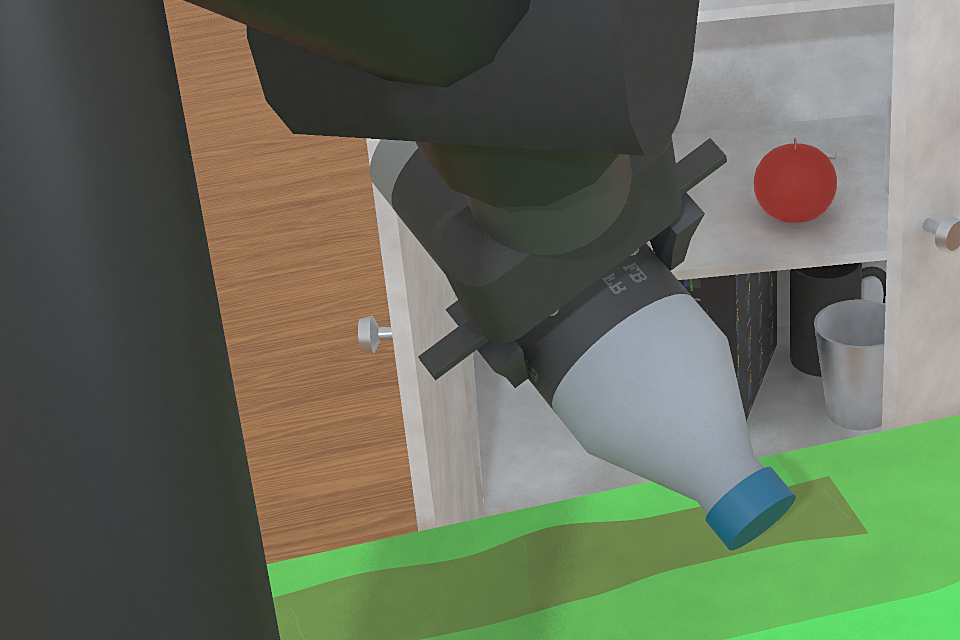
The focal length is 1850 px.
Taking depth into account, the spot at (x=493, y=75) and the spot at (x=755, y=447) are 4.6ft apart.
The distance between the lens and the spot at (x=493, y=75) is 1.4ft.
The spot at (x=443, y=432) lies at roughly 4.9ft from the camera.
From the lens, the spot at (x=527, y=53) is about 1.3ft away.
The depth of the spot at (x=749, y=441) is 2.1ft.
The photo places the spot at (x=537, y=398) at a depth of 6.2ft.
The distance between the lens and the spot at (x=270, y=306) is 8.6ft.
As the crow flies, the spot at (x=537, y=398) to the spot at (x=443, y=432) is 1.4ft.
